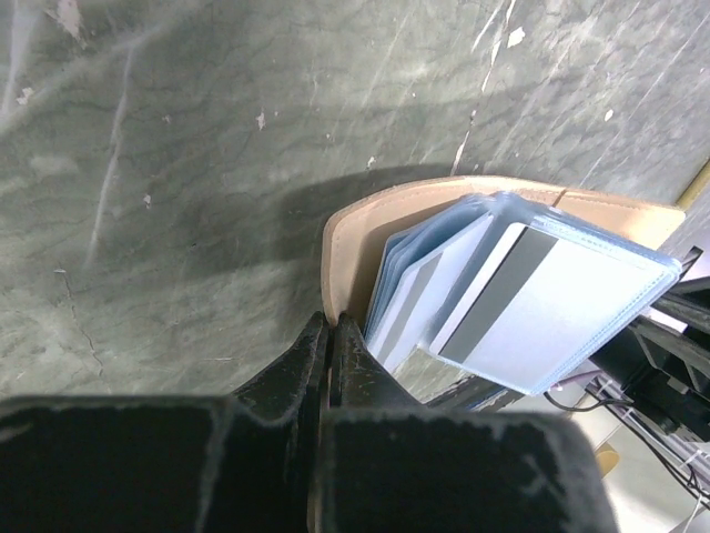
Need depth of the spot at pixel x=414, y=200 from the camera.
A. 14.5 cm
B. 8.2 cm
A
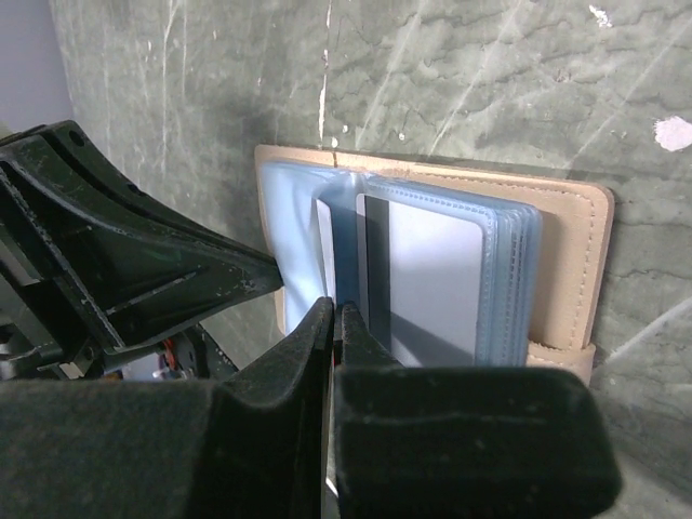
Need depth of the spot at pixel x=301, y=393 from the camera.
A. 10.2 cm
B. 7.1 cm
B
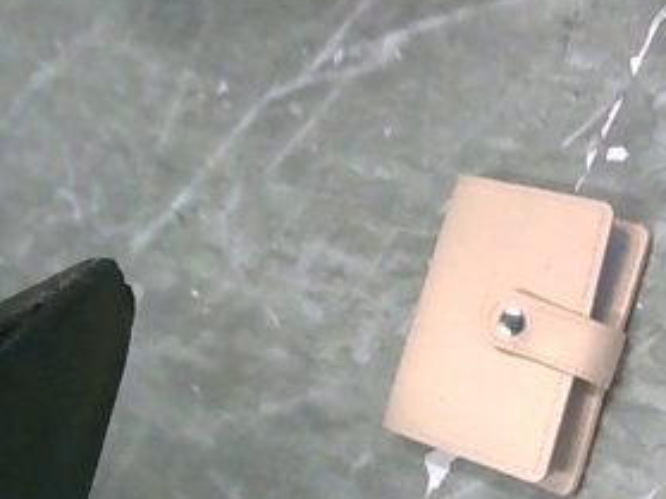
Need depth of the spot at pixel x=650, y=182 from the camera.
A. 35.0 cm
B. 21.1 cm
A
